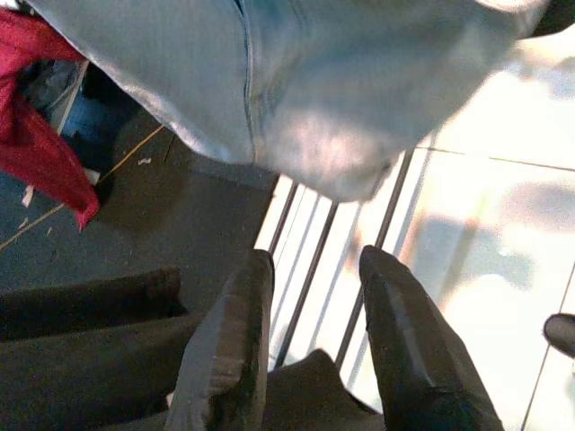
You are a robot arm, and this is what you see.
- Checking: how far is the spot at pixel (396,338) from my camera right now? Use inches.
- 2.8 in.
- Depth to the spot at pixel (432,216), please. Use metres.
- 0.768 m.
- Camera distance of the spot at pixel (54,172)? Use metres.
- 1.077 m.
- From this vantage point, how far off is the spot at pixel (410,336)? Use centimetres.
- 6.7 cm.
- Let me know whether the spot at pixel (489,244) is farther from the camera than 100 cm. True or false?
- False.
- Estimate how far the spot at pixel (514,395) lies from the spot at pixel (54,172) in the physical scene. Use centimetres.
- 126.4 cm.
